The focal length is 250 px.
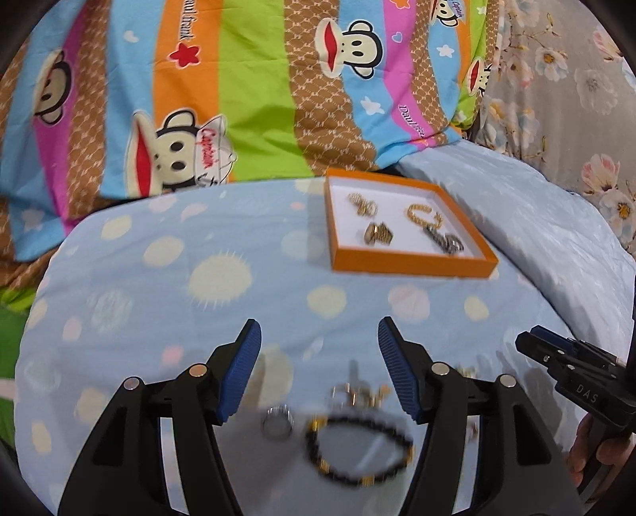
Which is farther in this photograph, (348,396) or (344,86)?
(344,86)

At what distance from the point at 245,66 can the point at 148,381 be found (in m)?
0.534

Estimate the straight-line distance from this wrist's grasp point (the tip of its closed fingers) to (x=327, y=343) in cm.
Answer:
6.1

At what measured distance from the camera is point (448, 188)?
15.25 inches

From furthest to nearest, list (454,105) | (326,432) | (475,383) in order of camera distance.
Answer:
(454,105), (326,432), (475,383)

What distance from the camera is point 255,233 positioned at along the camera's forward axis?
0.907ft

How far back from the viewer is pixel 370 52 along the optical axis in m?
0.457

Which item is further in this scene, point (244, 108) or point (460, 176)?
point (460, 176)

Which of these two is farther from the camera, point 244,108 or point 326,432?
point 244,108

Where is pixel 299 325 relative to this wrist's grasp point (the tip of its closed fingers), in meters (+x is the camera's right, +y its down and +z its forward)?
(-0.015, 0.020, 0.061)

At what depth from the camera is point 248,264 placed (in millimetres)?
238

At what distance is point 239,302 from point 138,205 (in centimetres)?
25.9

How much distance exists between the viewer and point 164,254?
0.763ft

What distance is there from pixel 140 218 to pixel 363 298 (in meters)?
0.310

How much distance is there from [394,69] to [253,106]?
17.22 inches

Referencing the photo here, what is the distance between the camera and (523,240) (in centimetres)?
28.8

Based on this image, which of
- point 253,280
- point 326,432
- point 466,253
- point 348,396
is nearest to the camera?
point 326,432

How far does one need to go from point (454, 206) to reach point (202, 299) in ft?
1.226

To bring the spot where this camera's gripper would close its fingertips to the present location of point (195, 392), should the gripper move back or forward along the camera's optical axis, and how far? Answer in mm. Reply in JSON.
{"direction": "back", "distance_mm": 70}

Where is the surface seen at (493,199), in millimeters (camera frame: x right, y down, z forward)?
(351, -116, 386)

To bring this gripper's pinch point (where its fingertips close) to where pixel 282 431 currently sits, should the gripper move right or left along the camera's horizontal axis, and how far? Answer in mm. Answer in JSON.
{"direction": "left", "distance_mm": 23}

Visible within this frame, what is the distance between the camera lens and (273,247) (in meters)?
0.262

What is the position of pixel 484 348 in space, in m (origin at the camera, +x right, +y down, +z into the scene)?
(0.161, 0.087, 0.184)

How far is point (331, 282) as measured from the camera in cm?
23.2

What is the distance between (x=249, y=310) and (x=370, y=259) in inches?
4.82

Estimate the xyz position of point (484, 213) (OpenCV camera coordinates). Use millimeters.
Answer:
(275, -74, 333)

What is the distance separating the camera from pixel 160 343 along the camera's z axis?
0.523ft
